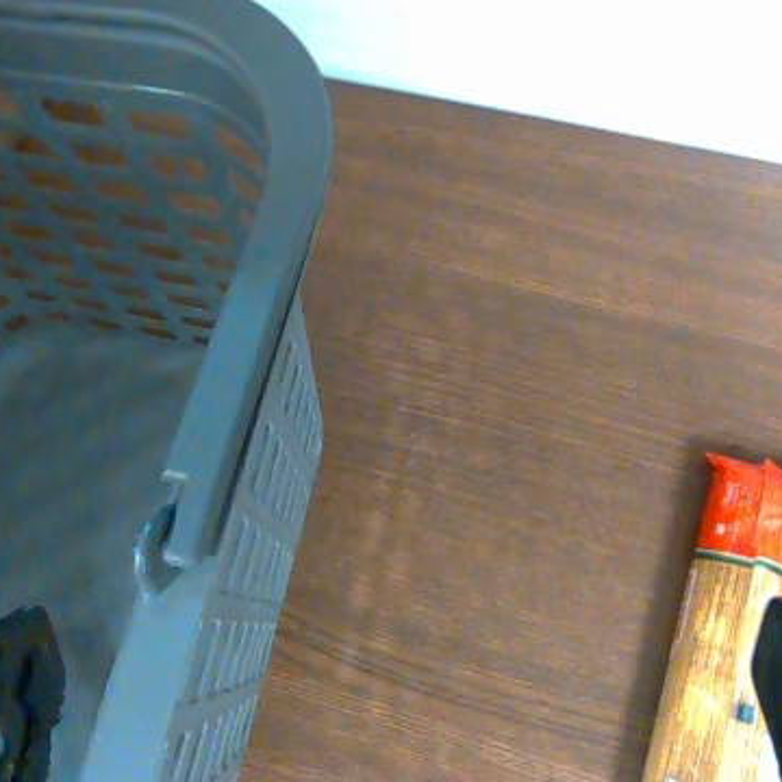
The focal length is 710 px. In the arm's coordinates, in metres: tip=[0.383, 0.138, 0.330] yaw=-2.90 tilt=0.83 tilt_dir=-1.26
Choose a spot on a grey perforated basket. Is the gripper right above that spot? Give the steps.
Grey perforated basket: at (22, 174)
Where the gripper would land: (449, 663)
Gap right in the picture ≈ -0.186 m
Gap up in the picture ≈ 0.199 m
Picture right, in the arm's axes = (cos(yaw), sin(yaw)) = (cos(-2.90), sin(-2.90)) = (-0.971, -0.239)
Picture up, in the arm's axes = (-sin(yaw), cos(yaw)) = (0.239, -0.971)
Move = gap right × picture right + gap up × picture up = -0.186 × (-0.971, -0.239) + 0.199 × (0.239, -0.971) = (0.228, -0.149) m
Goal = tip + move = (0.383, 0.138) + (0.228, -0.149) = (0.611, -0.011) m
Distance to move = √(0.228² + (-0.149)²) = 0.272 m
Lined up (within 0.02 m)? 0.272 ≥ 0.02, so no
